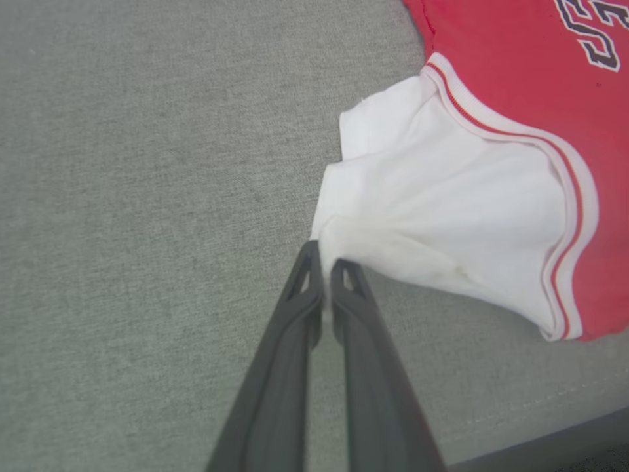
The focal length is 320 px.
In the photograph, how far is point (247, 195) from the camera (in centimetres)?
15.7

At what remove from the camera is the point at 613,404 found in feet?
0.432

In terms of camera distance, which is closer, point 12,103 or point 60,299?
point 60,299

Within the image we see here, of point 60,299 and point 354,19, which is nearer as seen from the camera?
point 60,299

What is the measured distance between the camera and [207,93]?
176 mm

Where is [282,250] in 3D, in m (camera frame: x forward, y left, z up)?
(0.150, 0.014, -0.007)

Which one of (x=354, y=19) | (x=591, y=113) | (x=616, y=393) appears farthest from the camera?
(x=354, y=19)

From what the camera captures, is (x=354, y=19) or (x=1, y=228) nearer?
(x=1, y=228)

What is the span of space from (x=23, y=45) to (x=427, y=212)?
0.890 feet

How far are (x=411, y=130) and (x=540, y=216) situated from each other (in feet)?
0.234

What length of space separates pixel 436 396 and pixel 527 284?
6.4cm

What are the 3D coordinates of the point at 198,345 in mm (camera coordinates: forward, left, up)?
(144, 50, -47)

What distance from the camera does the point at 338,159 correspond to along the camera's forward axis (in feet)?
0.522

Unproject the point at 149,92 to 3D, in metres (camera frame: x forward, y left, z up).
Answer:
(0.180, 0.091, 0.079)

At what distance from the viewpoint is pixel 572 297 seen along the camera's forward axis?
134mm

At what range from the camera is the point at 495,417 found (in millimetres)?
133

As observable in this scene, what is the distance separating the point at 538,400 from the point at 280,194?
150 millimetres

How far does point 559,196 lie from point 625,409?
10.6 cm

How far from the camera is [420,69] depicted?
0.172 meters

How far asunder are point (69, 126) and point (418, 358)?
215 mm

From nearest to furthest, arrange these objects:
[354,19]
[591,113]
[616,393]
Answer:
[616,393] → [591,113] → [354,19]

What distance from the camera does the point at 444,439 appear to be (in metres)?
0.133

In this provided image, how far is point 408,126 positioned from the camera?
0.508 ft
